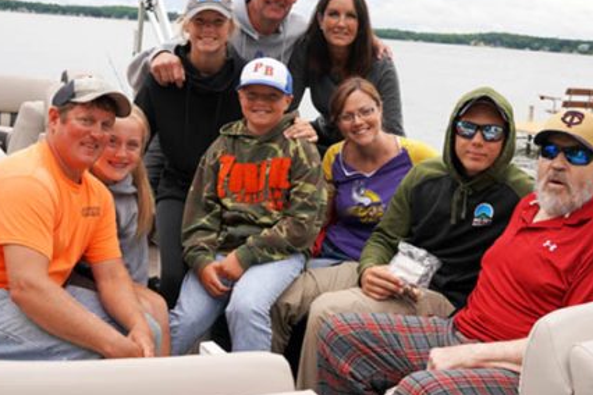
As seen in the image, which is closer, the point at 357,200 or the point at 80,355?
the point at 80,355

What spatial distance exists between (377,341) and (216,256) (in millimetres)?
822

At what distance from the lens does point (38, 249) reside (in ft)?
7.96

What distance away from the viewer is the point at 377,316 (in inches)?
120

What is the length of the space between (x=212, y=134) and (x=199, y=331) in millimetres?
917

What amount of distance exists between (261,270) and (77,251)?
85cm

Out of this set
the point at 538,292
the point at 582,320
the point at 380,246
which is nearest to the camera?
the point at 582,320

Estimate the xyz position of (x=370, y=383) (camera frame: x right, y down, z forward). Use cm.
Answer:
(25, 61, 294)

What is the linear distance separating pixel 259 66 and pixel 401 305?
106 centimetres

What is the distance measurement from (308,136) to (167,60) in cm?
72

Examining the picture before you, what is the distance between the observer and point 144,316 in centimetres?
287

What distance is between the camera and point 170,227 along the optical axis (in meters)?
3.75

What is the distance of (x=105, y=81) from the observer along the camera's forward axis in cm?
266

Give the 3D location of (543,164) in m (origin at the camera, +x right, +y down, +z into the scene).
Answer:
(0.80, -0.11, 2.86)

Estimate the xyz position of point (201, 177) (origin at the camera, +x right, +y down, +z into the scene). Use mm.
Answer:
(-379, -80, 3551)

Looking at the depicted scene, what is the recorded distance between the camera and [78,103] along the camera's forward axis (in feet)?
8.41

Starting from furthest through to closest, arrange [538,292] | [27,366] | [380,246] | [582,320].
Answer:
[380,246] > [538,292] > [582,320] > [27,366]

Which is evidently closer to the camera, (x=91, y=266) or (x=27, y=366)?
(x=27, y=366)

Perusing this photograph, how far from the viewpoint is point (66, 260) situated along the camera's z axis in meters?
2.68

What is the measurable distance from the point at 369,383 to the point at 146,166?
1.66m

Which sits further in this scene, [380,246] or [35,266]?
[380,246]

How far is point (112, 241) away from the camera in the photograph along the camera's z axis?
2.89m

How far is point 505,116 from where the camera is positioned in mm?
3191
